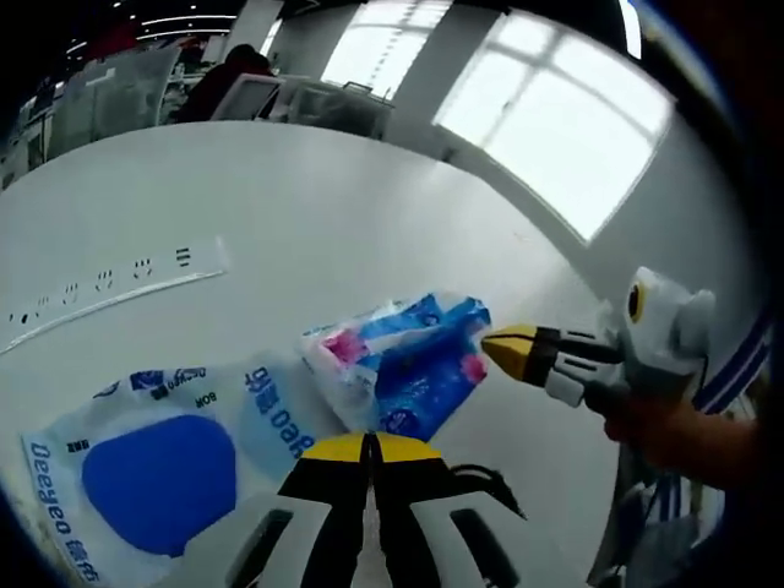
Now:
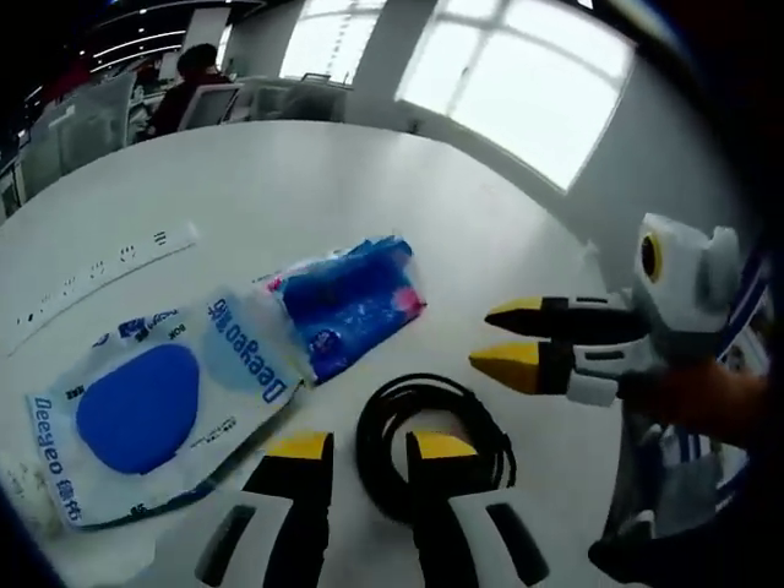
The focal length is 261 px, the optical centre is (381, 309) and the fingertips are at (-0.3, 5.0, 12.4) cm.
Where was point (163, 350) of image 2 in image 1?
[189, 421]
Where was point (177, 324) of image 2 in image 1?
[205, 390]
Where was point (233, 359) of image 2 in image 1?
[279, 448]
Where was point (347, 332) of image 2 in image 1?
[423, 411]
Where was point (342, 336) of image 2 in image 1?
[418, 416]
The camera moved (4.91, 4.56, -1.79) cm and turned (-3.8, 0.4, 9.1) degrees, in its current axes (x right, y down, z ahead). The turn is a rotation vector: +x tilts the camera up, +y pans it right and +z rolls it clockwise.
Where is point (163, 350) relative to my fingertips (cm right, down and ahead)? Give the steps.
In image 1: (189, 421)
Lens distortion: too large to triangulate
Depth by eye ≈ 13.0 cm
Right of the camera ≈ -14.9 cm
Down from the camera ≈ 2.8 cm
Offset = (right, down, depth) - fingertips = (-14.9, 2.8, 13.0) - (-0.3, 5.0, 12.4) = (-14.6, -2.2, 0.6) cm
Between the fingers? no
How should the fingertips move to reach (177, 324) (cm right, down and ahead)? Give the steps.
In image 1: (205, 390)
Lens distortion: too large to triangulate
Depth by eye ≈ 14.6 cm
Right of the camera ≈ -14.8 cm
Down from the camera ≈ 1.1 cm
Offset = (right, down, depth) - fingertips = (-14.8, 1.1, 14.6) - (-0.3, 5.0, 12.4) = (-14.5, -3.9, 2.2) cm
Between the fingers? no
